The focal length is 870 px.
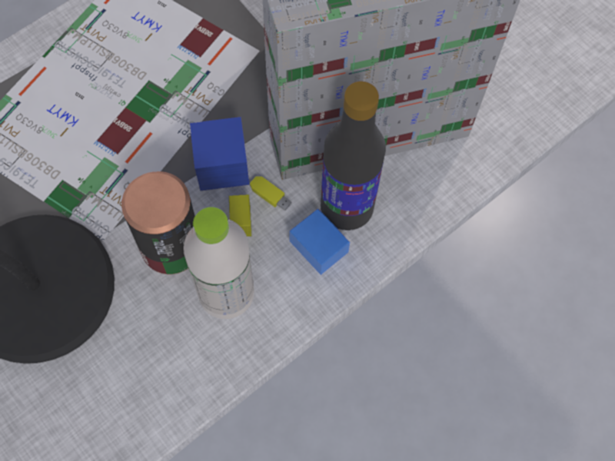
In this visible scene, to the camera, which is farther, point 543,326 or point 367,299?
point 543,326

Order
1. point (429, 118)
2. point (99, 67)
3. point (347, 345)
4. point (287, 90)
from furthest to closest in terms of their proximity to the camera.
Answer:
point (347, 345), point (99, 67), point (429, 118), point (287, 90)

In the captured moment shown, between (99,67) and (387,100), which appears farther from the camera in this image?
(99,67)

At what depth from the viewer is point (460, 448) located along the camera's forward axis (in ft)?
4.873

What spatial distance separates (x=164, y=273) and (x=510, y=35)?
50.6 centimetres

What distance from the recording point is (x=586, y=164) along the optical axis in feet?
5.574

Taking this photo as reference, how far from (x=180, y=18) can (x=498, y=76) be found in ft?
1.282

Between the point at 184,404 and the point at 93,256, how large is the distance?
185 mm

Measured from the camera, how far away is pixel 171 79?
1.032m

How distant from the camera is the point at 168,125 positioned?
1008 millimetres

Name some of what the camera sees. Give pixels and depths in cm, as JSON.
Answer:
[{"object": "cube", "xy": [219, 154], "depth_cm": 93.3}]

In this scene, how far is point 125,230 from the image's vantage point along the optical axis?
959 mm

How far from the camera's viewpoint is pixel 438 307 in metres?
1.582

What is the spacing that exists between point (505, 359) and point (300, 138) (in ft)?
2.627

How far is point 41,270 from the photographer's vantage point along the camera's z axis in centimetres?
91.9

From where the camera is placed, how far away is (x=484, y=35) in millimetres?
817

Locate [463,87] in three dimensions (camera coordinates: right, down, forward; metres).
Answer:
(0.160, -0.147, 0.897)

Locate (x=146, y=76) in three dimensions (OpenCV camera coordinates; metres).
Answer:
(-0.190, -0.182, 1.034)
